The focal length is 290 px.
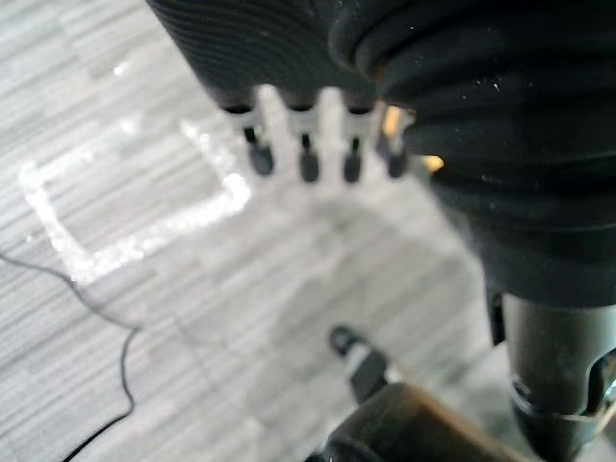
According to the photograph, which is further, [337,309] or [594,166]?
[337,309]

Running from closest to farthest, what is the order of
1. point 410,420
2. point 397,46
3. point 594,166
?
point 397,46
point 594,166
point 410,420

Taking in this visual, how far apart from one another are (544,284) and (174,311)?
60.5 centimetres

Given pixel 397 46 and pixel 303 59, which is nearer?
pixel 397 46

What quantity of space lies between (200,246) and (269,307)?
193mm

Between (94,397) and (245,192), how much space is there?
49.1 centimetres

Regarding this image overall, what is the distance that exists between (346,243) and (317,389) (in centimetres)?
29.0

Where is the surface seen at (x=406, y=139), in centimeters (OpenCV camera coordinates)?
(3.2, -3.6, 10.4)

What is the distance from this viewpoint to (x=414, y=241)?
0.61 meters

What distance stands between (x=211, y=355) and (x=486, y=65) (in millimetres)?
610

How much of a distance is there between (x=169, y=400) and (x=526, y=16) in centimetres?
68.5

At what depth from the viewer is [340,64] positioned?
92 mm

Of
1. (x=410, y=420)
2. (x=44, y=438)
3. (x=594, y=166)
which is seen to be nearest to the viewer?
(x=594, y=166)

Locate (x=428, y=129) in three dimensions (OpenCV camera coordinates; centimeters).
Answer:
(3.1, -3.1, 8.1)

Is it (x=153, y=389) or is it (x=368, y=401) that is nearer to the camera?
(x=368, y=401)

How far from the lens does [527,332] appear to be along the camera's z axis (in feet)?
0.56

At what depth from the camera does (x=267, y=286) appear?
59.1cm

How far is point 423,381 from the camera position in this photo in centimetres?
55.6

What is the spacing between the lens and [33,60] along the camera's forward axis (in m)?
0.69

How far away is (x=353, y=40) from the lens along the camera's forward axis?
0.08 m

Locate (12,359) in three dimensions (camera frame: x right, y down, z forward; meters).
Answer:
(-0.585, 0.232, 0.541)

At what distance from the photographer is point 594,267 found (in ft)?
0.38

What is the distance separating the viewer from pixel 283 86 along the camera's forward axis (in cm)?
11.4
